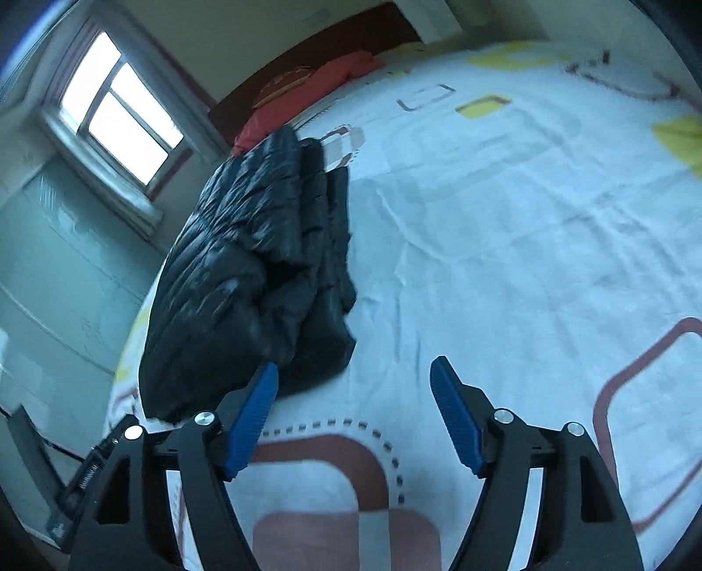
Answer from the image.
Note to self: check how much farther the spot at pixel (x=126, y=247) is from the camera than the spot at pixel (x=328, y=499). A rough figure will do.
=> 154 cm
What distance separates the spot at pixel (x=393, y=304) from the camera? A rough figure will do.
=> 20 cm
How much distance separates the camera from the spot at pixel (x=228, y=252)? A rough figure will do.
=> 19 cm
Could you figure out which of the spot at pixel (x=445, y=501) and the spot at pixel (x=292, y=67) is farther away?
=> the spot at pixel (x=292, y=67)
